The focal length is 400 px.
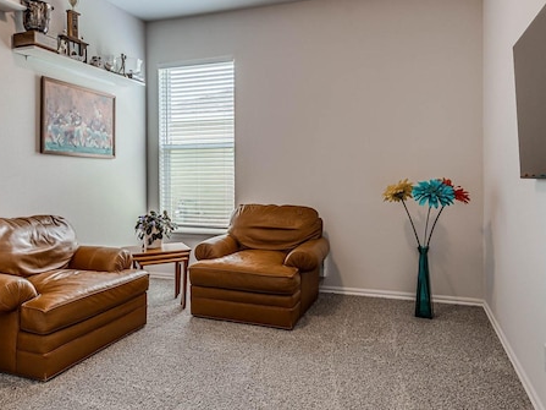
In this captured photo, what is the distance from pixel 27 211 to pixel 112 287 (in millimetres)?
1143

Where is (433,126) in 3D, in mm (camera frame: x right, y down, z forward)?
(1500, -737, 3708)

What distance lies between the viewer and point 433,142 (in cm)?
371

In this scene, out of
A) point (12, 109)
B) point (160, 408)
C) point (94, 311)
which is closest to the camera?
point (160, 408)

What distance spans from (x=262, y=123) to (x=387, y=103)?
4.27ft

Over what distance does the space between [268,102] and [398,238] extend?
191cm

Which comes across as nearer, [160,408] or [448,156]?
[160,408]

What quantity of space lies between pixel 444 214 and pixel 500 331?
1.15 meters

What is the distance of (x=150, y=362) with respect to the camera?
2.60m

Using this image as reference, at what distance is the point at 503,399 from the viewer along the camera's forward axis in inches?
83.6

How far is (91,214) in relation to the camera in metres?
3.94

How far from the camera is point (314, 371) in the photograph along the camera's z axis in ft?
8.11

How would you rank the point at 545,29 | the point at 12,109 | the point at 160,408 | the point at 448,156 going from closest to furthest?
the point at 545,29 < the point at 160,408 < the point at 12,109 < the point at 448,156

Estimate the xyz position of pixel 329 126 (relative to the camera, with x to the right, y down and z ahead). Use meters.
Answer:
(0.57, -0.79, 4.01)

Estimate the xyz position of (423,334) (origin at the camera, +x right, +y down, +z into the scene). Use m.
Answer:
(1.10, 0.94, 3.00)

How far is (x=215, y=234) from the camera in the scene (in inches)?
177

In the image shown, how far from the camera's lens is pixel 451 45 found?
3587 mm

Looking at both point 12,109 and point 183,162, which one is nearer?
point 12,109

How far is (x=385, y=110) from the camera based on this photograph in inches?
151

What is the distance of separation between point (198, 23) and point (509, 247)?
12.3 feet

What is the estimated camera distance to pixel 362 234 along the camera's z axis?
397 cm

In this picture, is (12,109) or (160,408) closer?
(160,408)

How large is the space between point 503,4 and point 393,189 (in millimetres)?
1547
